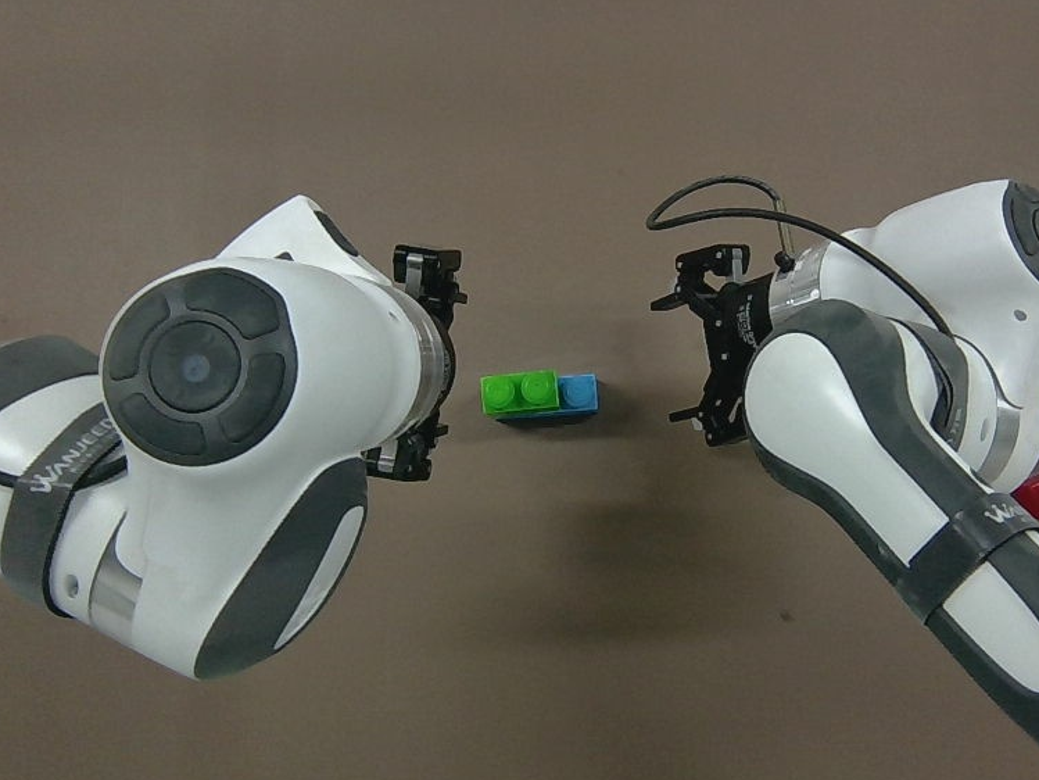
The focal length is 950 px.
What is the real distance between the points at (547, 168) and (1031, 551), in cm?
60.3
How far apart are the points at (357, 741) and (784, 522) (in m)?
0.42
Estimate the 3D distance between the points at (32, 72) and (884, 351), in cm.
84.5
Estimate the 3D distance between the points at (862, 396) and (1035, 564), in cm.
10.6
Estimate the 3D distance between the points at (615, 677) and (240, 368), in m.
0.59
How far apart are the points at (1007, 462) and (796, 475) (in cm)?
12.6
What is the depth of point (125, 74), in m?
0.89
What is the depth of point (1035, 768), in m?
0.82
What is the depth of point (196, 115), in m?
0.88
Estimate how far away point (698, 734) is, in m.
0.82
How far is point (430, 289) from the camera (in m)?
0.62
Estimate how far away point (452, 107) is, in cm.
88.7
